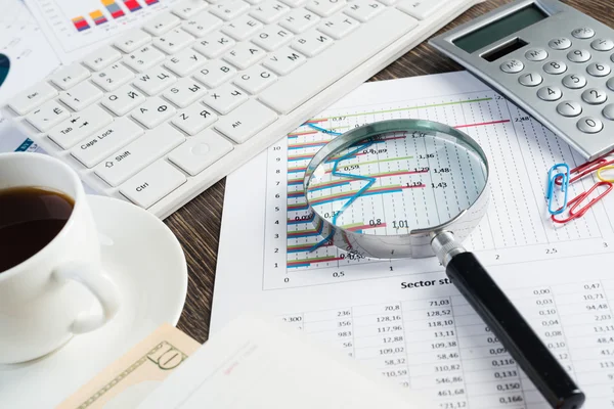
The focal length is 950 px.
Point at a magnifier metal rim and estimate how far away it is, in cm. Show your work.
Location: (387, 129)
Endpoints: (309, 162), (487, 164)
Apparent size = √((487 − 309)² + (164 − 162)²) = 178 px
Actual size ≈ 7.3 cm
Depth = focal length × actual size ÷ apparent size = 950 × 7.3 ÷ 178 = 39.0 cm
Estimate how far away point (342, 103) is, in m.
0.42
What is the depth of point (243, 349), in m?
0.32
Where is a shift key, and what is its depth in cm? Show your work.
Location: (139, 154)
Endpoints: (100, 177), (178, 131)
Apparent size = √((178 − 100)² + (177 − 131)²) = 91 px
Actual size ≈ 3.8 cm
Depth = focal length × actual size ÷ apparent size = 950 × 3.8 ÷ 91 = 39.7 cm
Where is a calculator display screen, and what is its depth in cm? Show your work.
Location: (499, 29)
Endpoints: (456, 46), (542, 11)
Apparent size = √((542 − 456)² + (46 − 11)²) = 93 px
Actual size ≈ 4.3 cm
Depth = focal length × actual size ÷ apparent size = 950 × 4.3 ÷ 93 = 43.9 cm
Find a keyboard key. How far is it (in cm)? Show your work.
Location: (339, 59)
Endpoints: (267, 104), (408, 16)
Apparent size = √((408 − 267)² + (104 − 16)²) = 166 px
Actual size ≈ 7.5 cm
Depth = focal length × actual size ÷ apparent size = 950 × 7.5 ÷ 166 = 42.9 cm
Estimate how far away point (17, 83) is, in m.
0.48
